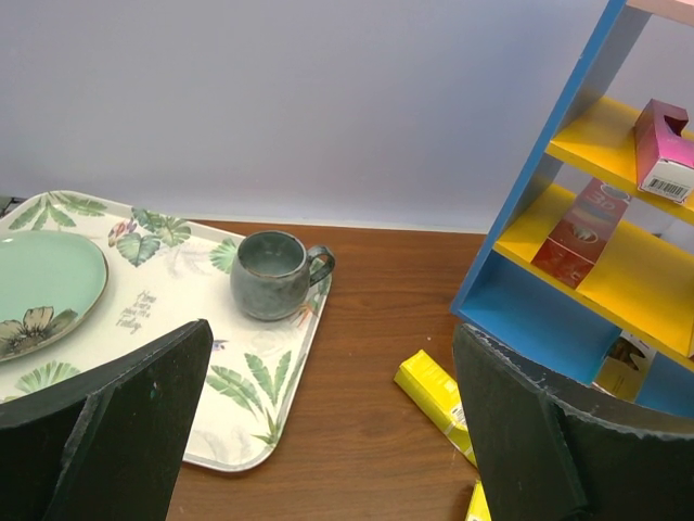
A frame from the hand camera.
As viewed by the camera, the gripper fingers sit, relative to the pink carton at (664, 152), on the left.
To line up with the gripper, the yellow toothpaste at (423, 379) must be moved to the left in this image.
Vertical direction in the photo, the yellow toothpaste at (423, 379) to the pink carton at (664, 152): up.
